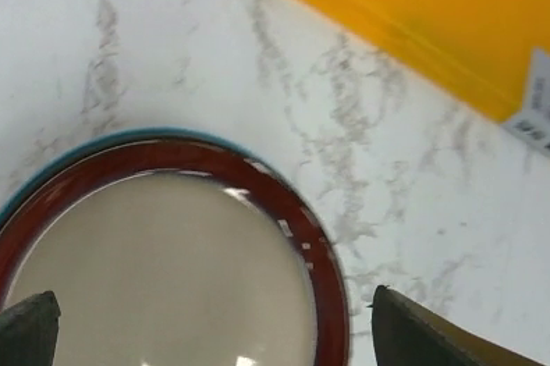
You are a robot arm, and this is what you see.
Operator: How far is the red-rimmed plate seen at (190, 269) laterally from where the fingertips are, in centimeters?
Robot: 1.3 cm to the left
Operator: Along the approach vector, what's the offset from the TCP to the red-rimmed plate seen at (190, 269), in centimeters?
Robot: 9.6 cm
